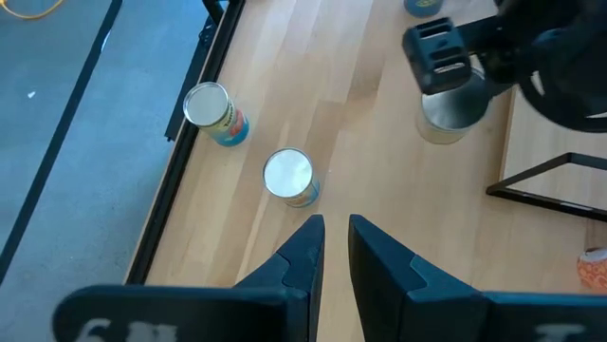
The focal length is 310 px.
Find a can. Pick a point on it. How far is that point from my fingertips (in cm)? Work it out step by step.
Where the fingertips would meet: pixel (334, 228), depth ≈ 11.0 cm
Can: pixel (211, 112), depth ≈ 44.5 cm
Forward = object depth − fingertip depth = 44.5 − 11.0 = 33.5 cm
Right of the fingertips ≈ -14.7 cm
Down from the fingertips ≈ -10.8 cm
Straight-line distance = √(forward² + right² + down²) = √(33.5² + (-14.7)² + (-10.8)²) = 38.1 cm
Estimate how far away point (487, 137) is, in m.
0.478
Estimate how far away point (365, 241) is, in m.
0.082
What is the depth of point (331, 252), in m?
0.470
